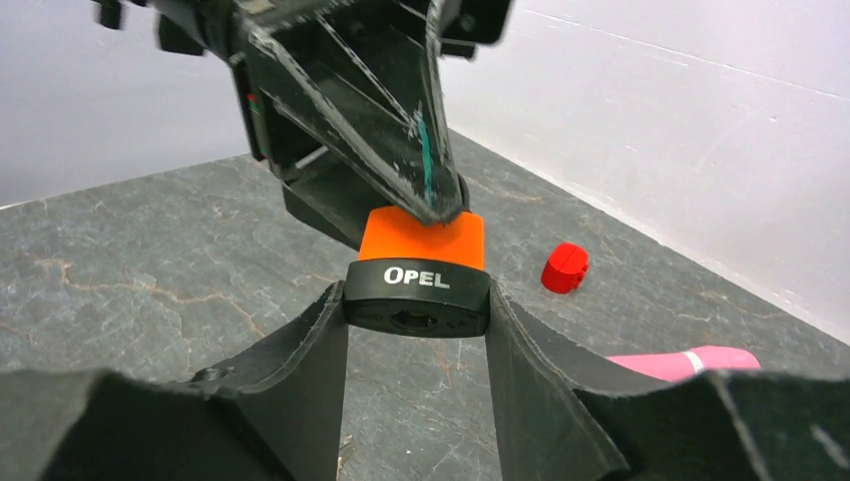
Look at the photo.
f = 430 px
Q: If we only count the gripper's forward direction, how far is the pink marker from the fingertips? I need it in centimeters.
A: 7.8 centimeters forward.
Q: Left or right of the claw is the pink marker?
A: Going by the photo, right.
